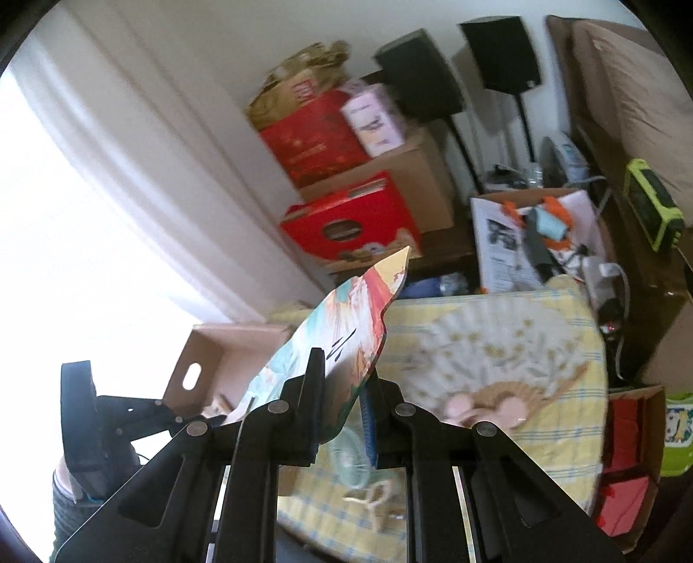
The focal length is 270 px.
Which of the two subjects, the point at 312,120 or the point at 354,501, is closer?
the point at 354,501

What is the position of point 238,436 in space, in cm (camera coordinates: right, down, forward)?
(-2.8, 4.2, 6.2)

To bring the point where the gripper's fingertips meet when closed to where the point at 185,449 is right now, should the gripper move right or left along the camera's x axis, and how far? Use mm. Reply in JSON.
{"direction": "left", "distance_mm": 43}

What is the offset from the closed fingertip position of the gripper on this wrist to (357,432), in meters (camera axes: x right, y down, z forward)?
(0.019, 0.126, 0.136)

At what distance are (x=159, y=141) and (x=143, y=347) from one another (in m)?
0.463

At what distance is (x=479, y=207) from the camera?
57.7 cm

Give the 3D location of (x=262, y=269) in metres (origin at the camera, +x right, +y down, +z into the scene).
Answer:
(-0.185, -0.043, 0.616)

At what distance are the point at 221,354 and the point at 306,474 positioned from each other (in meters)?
0.408

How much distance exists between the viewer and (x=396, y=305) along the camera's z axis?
415mm

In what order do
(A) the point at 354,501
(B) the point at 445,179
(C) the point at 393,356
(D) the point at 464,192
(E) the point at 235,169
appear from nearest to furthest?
(A) the point at 354,501 < (C) the point at 393,356 < (E) the point at 235,169 < (B) the point at 445,179 < (D) the point at 464,192

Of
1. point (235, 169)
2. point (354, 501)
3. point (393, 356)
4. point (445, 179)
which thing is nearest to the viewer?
point (354, 501)

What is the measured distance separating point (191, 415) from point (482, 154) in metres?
1.224

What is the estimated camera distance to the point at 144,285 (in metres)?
0.464

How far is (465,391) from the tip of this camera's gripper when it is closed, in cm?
22.4

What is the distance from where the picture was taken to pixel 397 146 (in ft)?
1.897

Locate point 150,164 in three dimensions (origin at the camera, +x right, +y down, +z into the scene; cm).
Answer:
(-38.1, -24.7, 39.6)

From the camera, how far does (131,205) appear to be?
0.377 m

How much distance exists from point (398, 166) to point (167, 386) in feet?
2.477

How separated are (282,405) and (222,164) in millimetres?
619

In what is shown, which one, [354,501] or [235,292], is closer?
[354,501]

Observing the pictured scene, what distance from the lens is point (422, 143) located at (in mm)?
537

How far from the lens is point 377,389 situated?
0.091 m

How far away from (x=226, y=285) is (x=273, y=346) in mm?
191

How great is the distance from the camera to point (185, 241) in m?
0.462

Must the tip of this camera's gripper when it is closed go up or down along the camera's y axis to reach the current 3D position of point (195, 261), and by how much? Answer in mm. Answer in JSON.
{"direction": "up", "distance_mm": 87}

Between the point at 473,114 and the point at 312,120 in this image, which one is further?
the point at 473,114

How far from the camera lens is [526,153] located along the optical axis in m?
0.708
